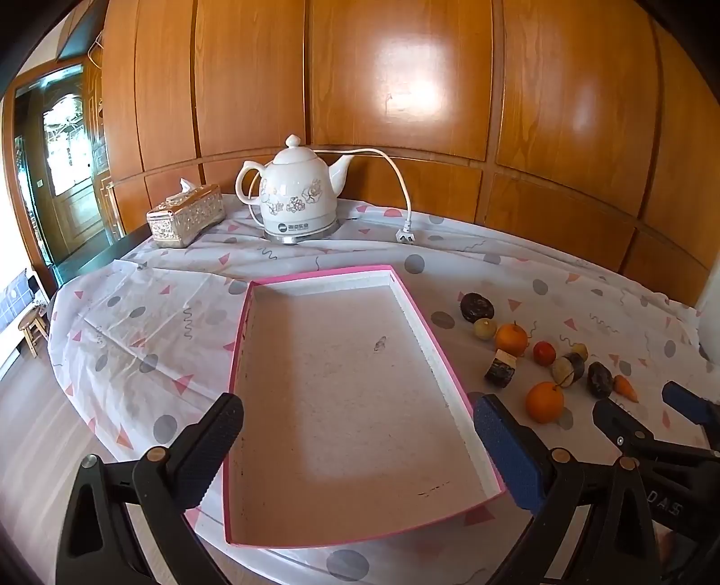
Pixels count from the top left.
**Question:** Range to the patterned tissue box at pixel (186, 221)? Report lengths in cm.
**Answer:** 49.8 cm

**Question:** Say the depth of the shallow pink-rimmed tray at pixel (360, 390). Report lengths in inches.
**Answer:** 9.7 in

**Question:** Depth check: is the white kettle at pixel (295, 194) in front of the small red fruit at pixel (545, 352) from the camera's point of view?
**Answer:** No

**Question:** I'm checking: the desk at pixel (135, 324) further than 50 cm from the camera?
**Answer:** No

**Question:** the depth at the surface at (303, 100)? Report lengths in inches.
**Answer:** 18.3 in

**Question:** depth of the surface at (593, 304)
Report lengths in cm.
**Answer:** 35.9 cm

